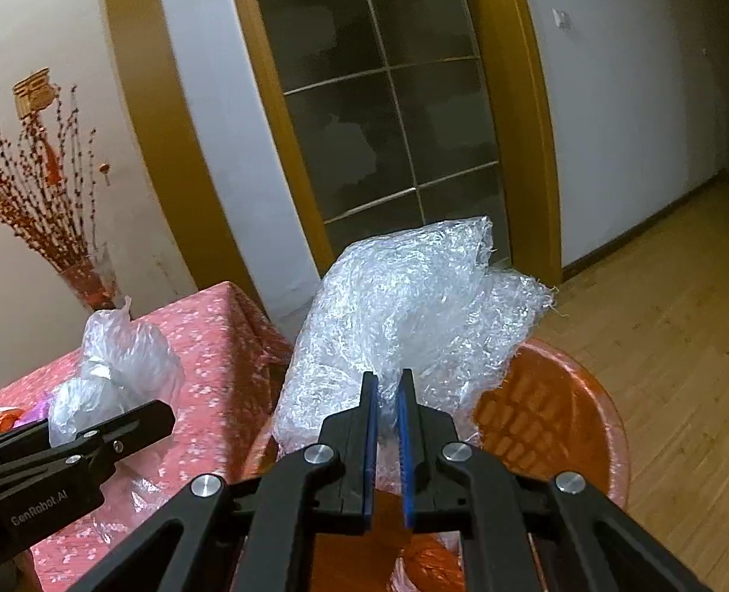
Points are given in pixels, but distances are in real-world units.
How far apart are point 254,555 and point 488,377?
0.111 m

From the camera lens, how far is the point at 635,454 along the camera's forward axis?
0.808 m

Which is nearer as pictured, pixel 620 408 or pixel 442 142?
pixel 620 408

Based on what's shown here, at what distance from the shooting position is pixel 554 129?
1425mm

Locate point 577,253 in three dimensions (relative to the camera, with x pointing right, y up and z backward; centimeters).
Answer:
(115.4, 23.3, -174.3)

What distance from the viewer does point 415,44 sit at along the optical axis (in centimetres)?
132.2

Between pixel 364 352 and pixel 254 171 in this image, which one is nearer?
pixel 364 352

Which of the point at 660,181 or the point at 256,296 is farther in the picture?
the point at 660,181

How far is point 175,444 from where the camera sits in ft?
0.897

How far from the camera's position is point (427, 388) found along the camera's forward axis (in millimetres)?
123

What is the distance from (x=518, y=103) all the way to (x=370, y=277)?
1664mm

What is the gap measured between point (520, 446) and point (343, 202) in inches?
50.04

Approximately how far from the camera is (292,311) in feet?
3.863

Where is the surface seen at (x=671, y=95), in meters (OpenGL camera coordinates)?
(2.355, 1.575, -1.745)

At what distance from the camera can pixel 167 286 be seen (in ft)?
3.265

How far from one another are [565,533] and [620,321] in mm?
1686

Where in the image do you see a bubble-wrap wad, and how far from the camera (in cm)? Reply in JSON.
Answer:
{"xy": [407, 310], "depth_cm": 13.6}

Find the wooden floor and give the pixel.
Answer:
(716, 380)

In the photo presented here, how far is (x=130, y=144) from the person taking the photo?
0.797 m
